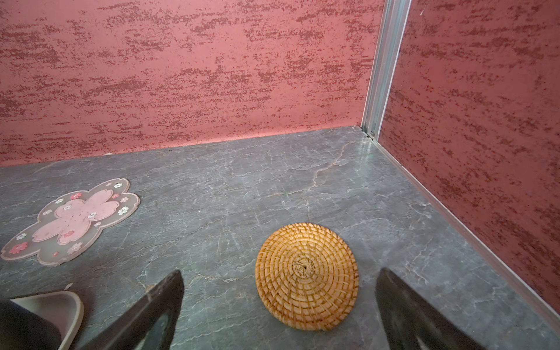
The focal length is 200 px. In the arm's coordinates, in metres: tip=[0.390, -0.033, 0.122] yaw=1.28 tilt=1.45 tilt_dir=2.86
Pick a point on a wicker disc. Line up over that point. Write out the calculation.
Wicker disc: pixel (305, 276)
Going straight down, the gripper lands: below the image
Offset right in the image: about 0.019 m
Offset up in the image: about 0.061 m
Image right, in the arm's axes = (cos(yaw), sin(yaw)) = (cos(1.28), sin(1.28)) = (0.287, 0.958)
Image up, in the arm's axes = (-sin(yaw), cos(yaw)) = (-0.958, 0.287)
Move = offset right * image right + offset up * image up = 0.019 * (0.287, 0.958) + 0.061 * (-0.958, 0.287) = (-0.053, 0.036) m
Goal = tip + move = (0.390, -0.033) + (-0.053, 0.036) = (0.337, 0.003) m
Length of the move = sqrt((-0.053)^2 + 0.036^2) = 0.064 m
Already lined up (within 0.02 m)? 0.064 >= 0.02, so no
